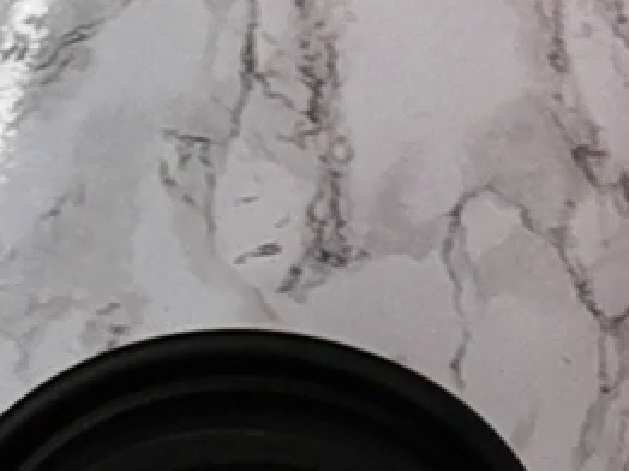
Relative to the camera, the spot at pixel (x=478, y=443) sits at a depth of 10.0 cm.
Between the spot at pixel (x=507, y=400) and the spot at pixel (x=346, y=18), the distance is 12.2 cm.
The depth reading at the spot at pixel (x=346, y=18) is 24.0 cm.
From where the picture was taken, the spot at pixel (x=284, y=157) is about 23.3 cm away.
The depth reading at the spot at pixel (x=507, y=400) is 23.7 cm.
